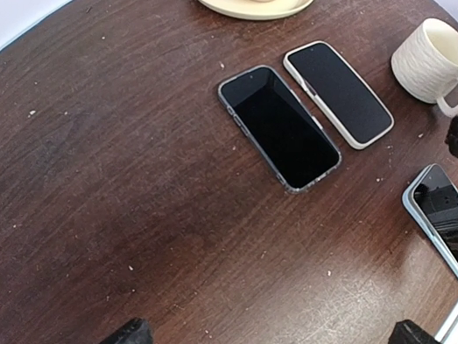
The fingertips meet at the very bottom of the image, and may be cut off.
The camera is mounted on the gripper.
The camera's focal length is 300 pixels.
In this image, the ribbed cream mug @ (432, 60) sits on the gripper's right.
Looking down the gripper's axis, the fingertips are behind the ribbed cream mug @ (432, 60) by 11.3 inches.
